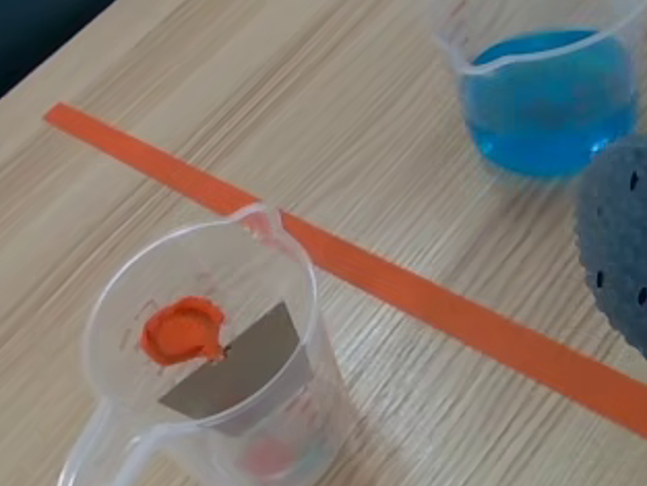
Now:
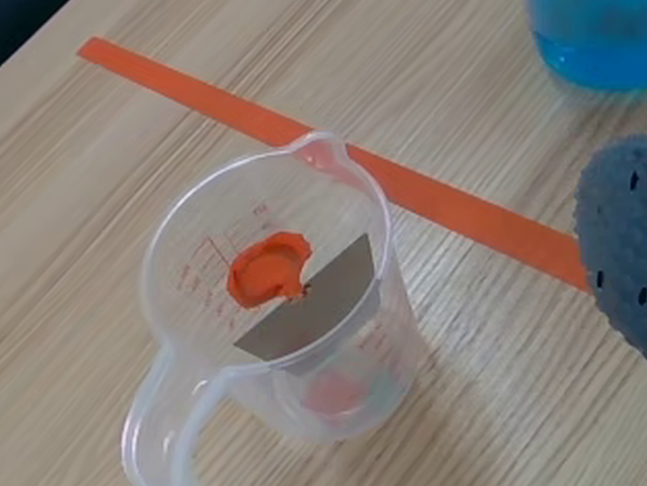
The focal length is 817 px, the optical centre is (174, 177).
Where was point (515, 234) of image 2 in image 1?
[443, 308]
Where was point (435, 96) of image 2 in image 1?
[376, 174]
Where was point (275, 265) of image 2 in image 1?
[189, 327]
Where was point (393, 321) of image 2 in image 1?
[323, 387]
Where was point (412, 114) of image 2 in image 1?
[354, 190]
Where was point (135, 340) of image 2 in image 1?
[81, 398]
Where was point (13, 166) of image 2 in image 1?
out of view
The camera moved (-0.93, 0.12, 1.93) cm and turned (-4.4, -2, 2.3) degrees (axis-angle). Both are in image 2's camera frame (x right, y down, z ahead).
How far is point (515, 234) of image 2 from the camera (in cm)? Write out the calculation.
Match in image 1: (443, 308)
Lens distortion: small
Without the rotation = (443, 308) rotated by (4.4, 2, -2.3) degrees = (476, 234)
Disparity in x = 476 - 515 = -39 px
Pixels from centre = 476 - 174 = 302 px
Depth = (focal length * move right - pixels from centre * move ahead) / disparity = (817 * (-0.93) - 302 * 1.93) / (-39) = (-759.81 - 582.86) / (-39) = -1342.67 / (-39) = 34.4 cm
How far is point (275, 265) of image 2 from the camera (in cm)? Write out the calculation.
Match in image 1: (189, 327)
Lens distortion: small
Without the rotation = (189, 327) rotated by (4.4, 2, -2.3) degrees = (222, 262)
Disparity in x = 222 - 275 = -53 px
Pixels from centre = 222 - 174 = 48 px
Depth = (focal length * move right - pixels from centre * move ahead) / disparity = (817 * (-0.93) - 48 * 1.93) / (-53) = (-759.81 - 92.64) / (-53) = -852.45 / (-53) = 16.1 cm
